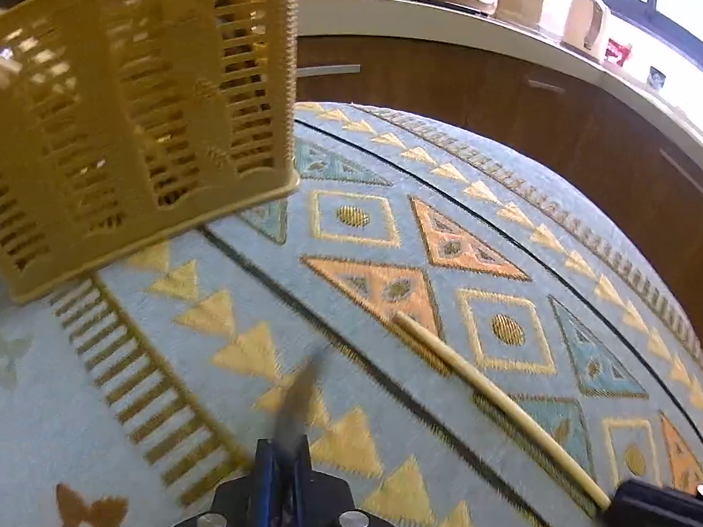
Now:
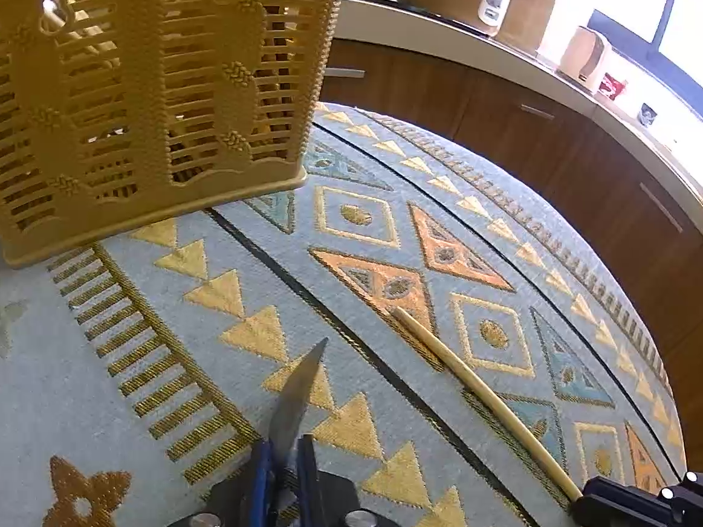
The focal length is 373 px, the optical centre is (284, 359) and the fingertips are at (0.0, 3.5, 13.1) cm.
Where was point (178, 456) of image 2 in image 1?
[172, 481]
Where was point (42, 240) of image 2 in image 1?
[42, 276]
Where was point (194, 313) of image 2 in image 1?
[186, 336]
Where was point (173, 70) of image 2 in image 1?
[141, 95]
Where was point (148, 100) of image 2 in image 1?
[118, 130]
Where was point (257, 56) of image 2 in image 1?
[219, 69]
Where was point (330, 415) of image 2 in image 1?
[324, 433]
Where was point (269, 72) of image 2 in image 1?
[241, 81]
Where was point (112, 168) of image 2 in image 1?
[96, 201]
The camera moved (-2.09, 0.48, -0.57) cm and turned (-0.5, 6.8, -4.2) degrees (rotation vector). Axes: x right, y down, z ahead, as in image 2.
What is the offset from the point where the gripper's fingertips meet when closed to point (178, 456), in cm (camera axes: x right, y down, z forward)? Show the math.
Same point in image 1: (172, 481)
Lens distortion: small
Corrected for the turn = (172, 481) rotated by (0.5, -6.8, 4.2) degrees = (113, 472)
Parallax in x = 113 − 178 = -65 px
Pixels from centre = 113 − 284 = -171 px
Depth = (focal length × move right − pixels from centre × move ahead) / parallax = (373 × (-2.09) − (-171) × (-0.57)) / (-65) = (-779.57 − 97.47) / (-65) = -877.04 / (-65) = 13.5 cm
Right of the camera ≈ -4.0 cm
Down from the camera ≈ 3.7 cm
From the fingertips = (right, down, depth) − fingertips = (-4.0, 3.7, 13.5) − (0.0, 3.5, 13.1) = (-4.0, 0.2, 0.4) cm
Would closing now pinch that exact spot? maybe
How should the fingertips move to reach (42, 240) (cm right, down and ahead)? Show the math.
Same point in image 1: (42, 276)
Lens distortion: large, but it mostly cancels out here
Corrected for the turn = (42, 276) rotated by (0.5, -6.8, 4.2) degrees = (-19, 244)
Parallax in x = -19 − 42 = -61 px
Pixels from centre = -19 − 284 = -303 px
Depth = (focal length × move right − pixels from centre × move ahead) / parallax = (373 × (-2.09) − (-303) × (-0.57)) / (-61) = (-779.57 − 172.71) / (-61) = -952.28 / (-61) = 15.6 cm
Right of the camera ≈ -12.5 cm
Down from the camera ≈ -6.1 cm
From the fingertips = (right, down, depth) − fingertips = (-12.5, -6.1, 15.6) − (0.0, 3.5, 13.1) = (-12.5, -9.6, 2.5) cm
Would closing now pinch that exact spot? no
